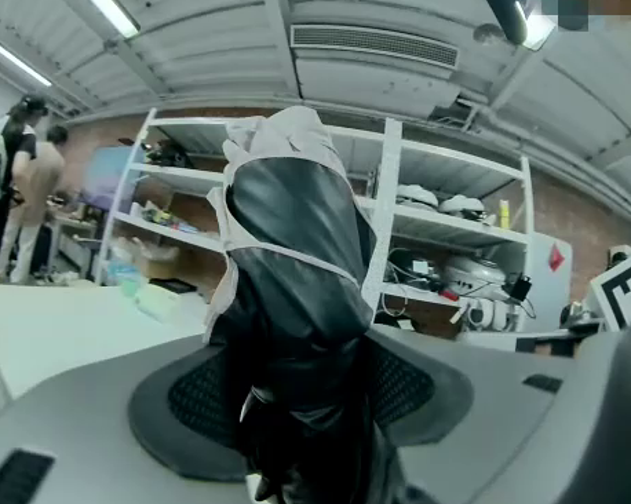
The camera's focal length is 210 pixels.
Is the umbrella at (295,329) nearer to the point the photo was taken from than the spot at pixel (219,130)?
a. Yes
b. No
a. Yes
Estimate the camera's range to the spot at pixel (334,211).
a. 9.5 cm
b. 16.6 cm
a. 9.5 cm
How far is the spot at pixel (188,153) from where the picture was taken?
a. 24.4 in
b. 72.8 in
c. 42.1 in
b. 72.8 in
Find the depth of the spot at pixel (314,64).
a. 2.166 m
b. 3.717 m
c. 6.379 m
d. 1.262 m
d. 1.262 m
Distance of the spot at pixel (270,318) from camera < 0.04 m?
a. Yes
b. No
b. No
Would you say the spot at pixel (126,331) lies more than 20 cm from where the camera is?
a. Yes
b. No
a. Yes
